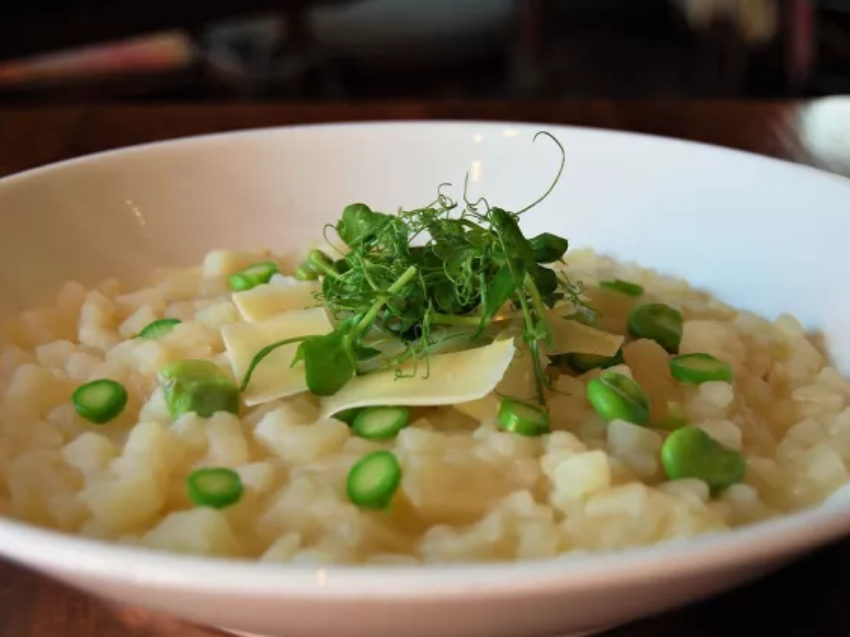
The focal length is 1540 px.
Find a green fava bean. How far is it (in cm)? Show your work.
Position in the image: (701, 459)
Endpoints: (663, 446), (743, 474)
Size in the image = sqrt((743 - 663)**2 + (474 - 446)**2) = 85 px
Physical size ~ 1.7 cm
Depth = focal length * physical size / size in the image = 1540 * 1.7 / 85 = 30.8 cm
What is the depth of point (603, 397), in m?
0.311
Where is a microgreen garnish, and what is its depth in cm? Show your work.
Position in the image: (432, 287)
Endpoints: (251, 363), (565, 248)
Size in the image = sqrt((565 - 251)**2 + (363 - 248)**2) = 334 px
Physical size ~ 7.3 cm
Depth = focal length * physical size / size in the image = 1540 * 7.3 / 334 = 33.7 cm
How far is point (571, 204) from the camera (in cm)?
43.7
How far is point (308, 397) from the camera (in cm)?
32.9
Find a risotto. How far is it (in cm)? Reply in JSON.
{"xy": [399, 444], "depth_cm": 30.6}
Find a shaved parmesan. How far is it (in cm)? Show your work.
Position in the image: (431, 385)
Endpoints: (320, 406), (509, 363)
Size in the image = sqrt((509 - 320)**2 + (406 - 363)**2) = 194 px
Physical size ~ 4.0 cm
Depth = focal length * physical size / size in the image = 1540 * 4.0 / 194 = 31.8 cm
